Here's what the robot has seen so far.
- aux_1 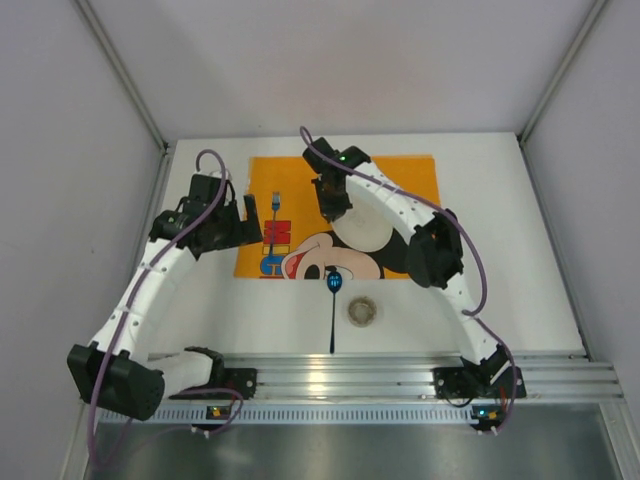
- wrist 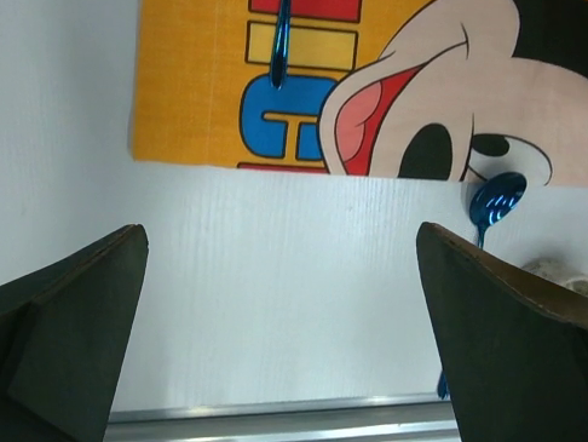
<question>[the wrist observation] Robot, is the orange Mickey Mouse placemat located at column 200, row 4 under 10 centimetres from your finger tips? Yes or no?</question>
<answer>no</answer>
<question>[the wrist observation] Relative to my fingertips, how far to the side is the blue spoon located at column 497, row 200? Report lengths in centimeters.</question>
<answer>right 16.0 centimetres</answer>
